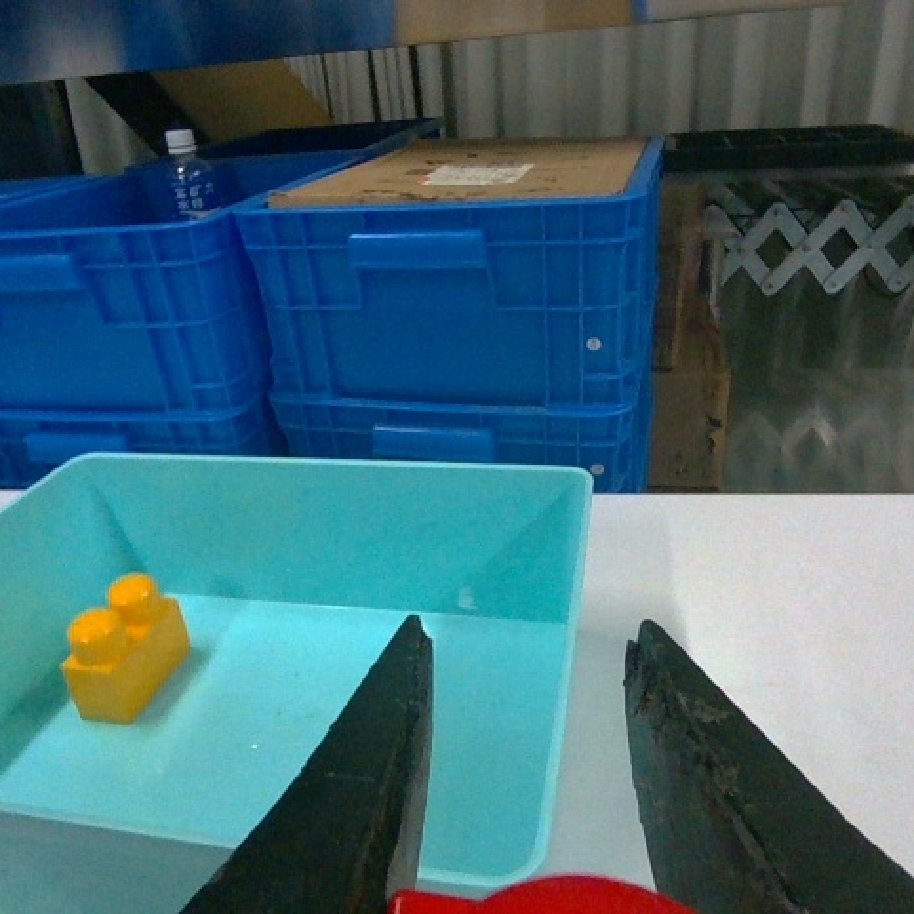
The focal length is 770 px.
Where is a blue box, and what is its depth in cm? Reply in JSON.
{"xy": [511, 303], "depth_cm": 56.4}
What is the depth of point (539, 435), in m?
0.605
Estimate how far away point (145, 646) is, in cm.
39.8
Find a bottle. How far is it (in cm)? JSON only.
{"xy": [193, 179], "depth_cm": 87.0}
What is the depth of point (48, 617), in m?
0.427
